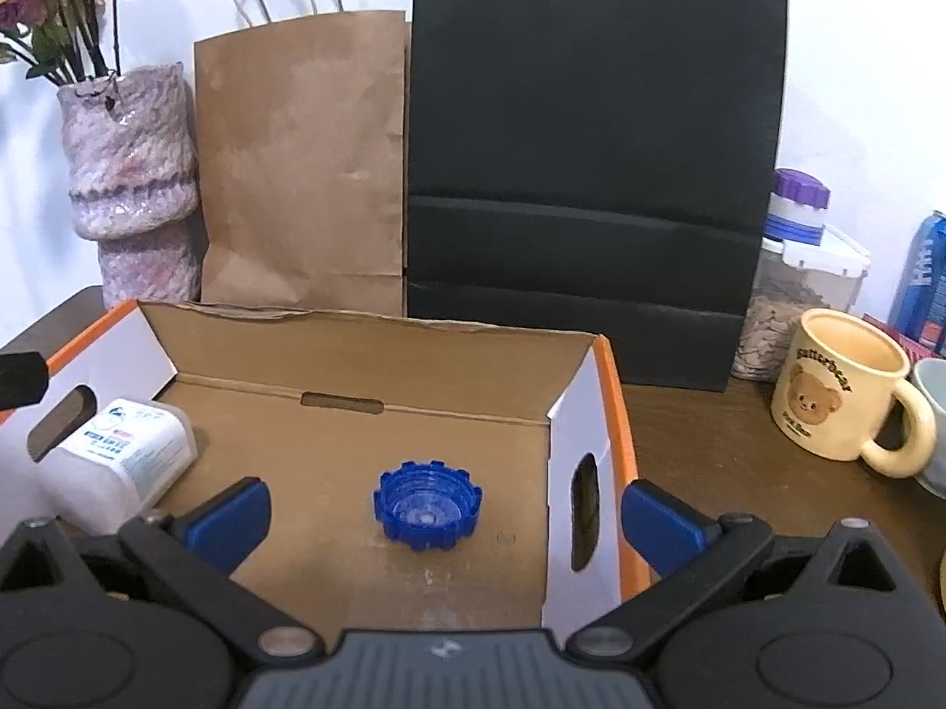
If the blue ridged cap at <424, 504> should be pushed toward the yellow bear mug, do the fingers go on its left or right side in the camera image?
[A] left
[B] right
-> A
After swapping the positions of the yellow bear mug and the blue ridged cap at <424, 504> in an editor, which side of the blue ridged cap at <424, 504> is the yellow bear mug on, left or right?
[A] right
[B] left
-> B
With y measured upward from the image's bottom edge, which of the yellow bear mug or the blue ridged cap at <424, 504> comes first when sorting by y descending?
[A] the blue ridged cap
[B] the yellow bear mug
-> B
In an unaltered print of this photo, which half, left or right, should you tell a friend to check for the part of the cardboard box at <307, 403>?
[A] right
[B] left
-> B
